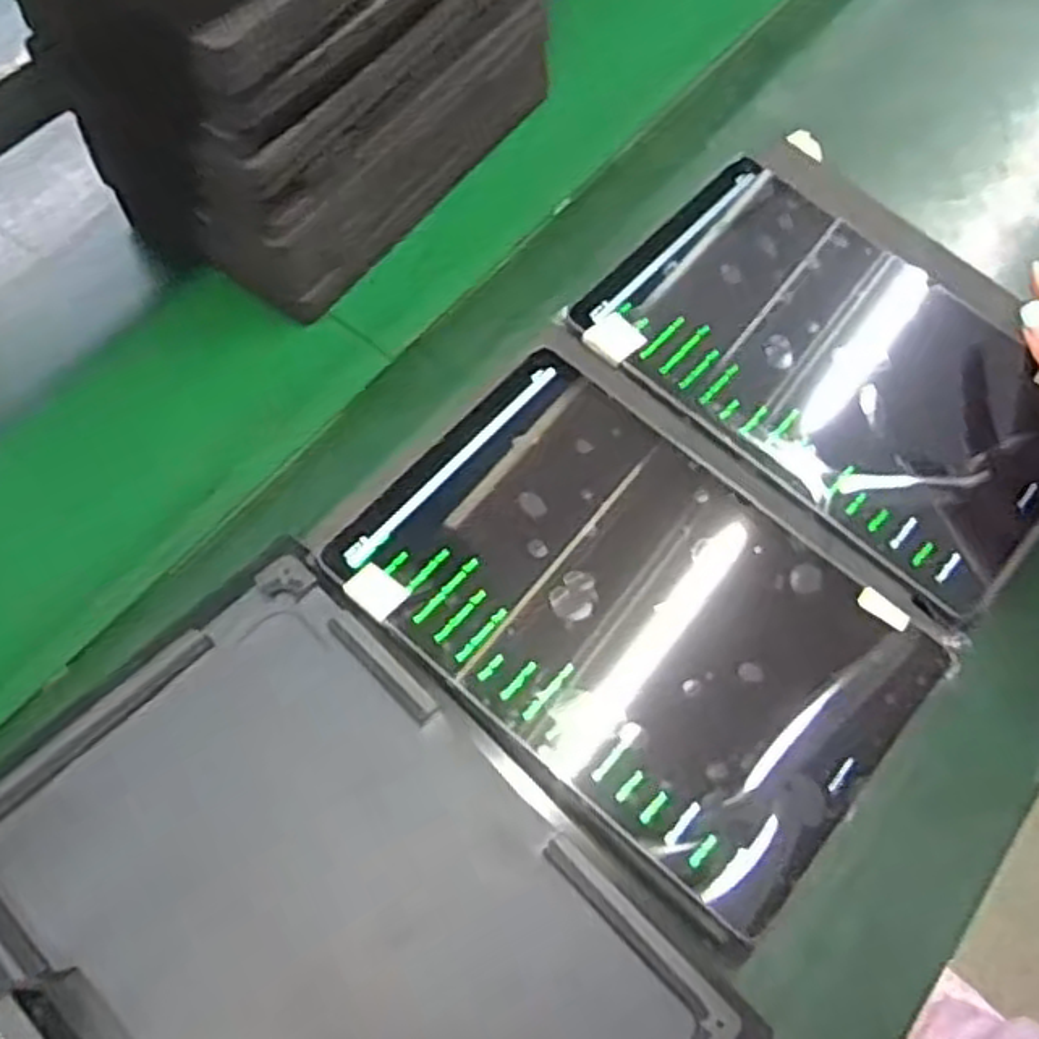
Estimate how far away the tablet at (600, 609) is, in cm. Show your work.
Endpoints: (440, 442), (848, 811)
True size ≈ 25.6 cm
Size in pixels = √((848 − 440)² + (811 − 442)²) = 550 px
Focal length ≈ 980 px
Depth = focal length × true size ÷ size in pixels = 980 × 25.6 ÷ 550 = 45.6 cm
